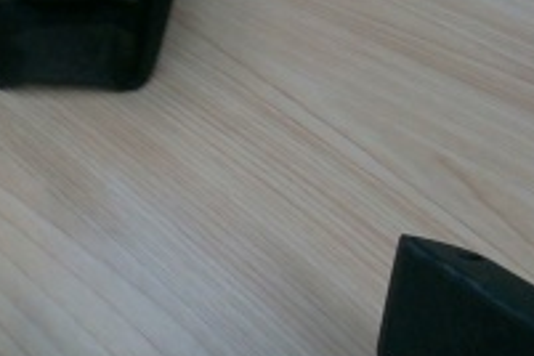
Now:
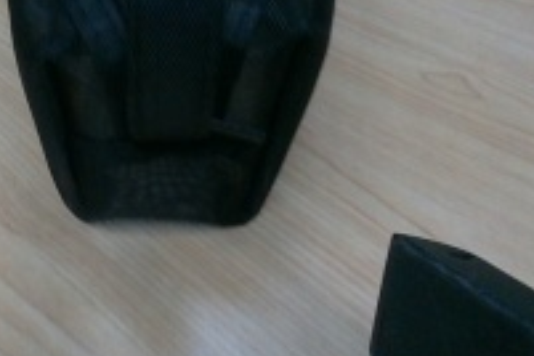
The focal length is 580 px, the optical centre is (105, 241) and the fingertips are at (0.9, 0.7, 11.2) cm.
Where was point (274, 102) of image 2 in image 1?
out of view
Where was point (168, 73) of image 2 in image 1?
out of view
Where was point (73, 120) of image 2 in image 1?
out of view
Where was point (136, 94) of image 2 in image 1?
out of view
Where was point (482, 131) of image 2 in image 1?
[346, 21]
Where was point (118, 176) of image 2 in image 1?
[24, 44]
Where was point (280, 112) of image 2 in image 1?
out of view
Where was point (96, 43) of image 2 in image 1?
out of view
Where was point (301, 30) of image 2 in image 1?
out of view
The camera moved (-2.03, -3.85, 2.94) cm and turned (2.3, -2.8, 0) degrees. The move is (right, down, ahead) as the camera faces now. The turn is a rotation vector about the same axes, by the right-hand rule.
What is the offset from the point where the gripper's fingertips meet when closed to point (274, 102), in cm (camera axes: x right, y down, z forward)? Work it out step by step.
Match in image 1: out of view, so can't triangulate
Depth: about 13.7 cm
Right of the camera = (x - centre x) * depth / focal length = (274 - 105) * 13.7 / 580 = 4.0 cm
Down from the camera = (y - centre y) * depth / focal length = (102 - 241) * 13.7 / 580 = -3.3 cm
Offset = (right, down, depth) - fingertips = (4.0, -3.3, 13.7) - (0.9, 0.7, 11.2) = (3.1, -4.0, 2.5) cm
Between the fingers? no
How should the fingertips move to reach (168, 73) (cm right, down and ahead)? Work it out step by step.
Match in image 1: out of view, so can't triangulate
Depth: about 11.9 cm
Right of the camera = (x - centre x) * depth / focal length = (168 - 105) * 11.9 / 580 = 1.3 cm
Down from the camera = (y - centre y) * depth / focal length = (73 - 241) * 11.9 / 580 = -3.4 cm
Offset = (right, down, depth) - fingertips = (1.3, -3.4, 11.9) - (0.9, 0.7, 11.2) = (0.4, -4.1, 0.7) cm
Between the fingers? no
